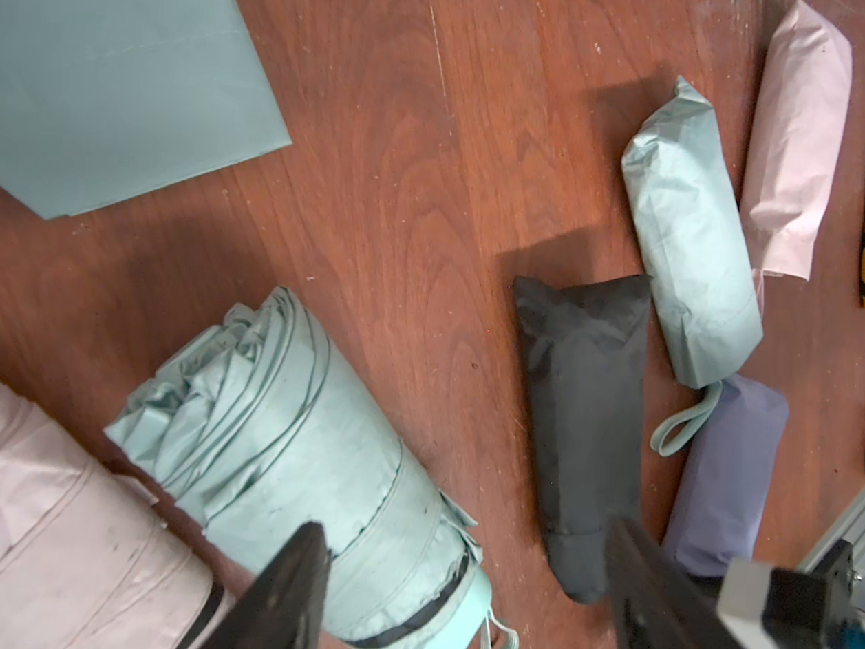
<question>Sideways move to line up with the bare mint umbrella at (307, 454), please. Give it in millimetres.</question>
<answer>left: 51 millimeters</answer>
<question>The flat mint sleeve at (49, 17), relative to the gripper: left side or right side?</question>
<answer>left</answer>
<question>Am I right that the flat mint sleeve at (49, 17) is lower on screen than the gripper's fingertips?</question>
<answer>no</answer>
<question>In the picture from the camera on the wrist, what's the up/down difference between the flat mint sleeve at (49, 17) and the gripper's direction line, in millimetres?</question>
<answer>up: 89 millimeters</answer>
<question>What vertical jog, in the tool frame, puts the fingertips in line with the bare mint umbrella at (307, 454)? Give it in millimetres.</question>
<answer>down: 25 millimeters</answer>
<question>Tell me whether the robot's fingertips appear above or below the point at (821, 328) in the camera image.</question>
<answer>below</answer>
